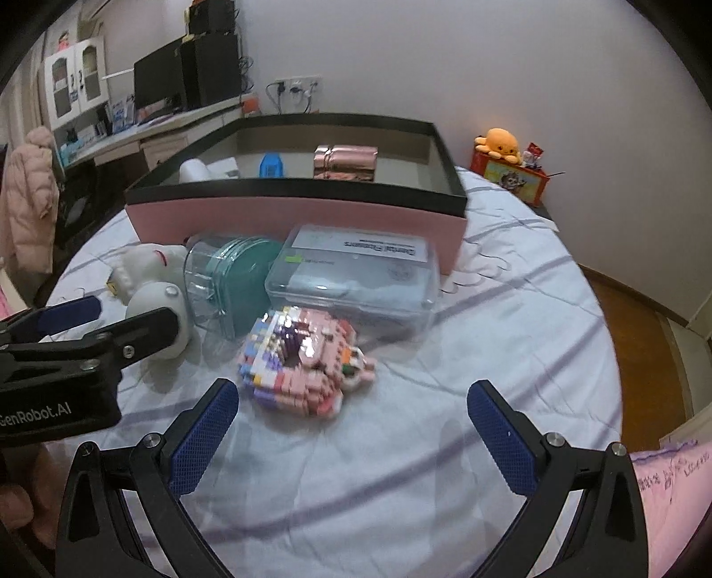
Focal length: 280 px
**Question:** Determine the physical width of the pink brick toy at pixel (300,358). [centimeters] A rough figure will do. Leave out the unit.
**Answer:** 6

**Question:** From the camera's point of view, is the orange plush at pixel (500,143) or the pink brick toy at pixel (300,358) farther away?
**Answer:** orange plush

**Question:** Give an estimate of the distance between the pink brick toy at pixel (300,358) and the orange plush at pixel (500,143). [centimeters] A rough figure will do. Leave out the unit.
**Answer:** 113

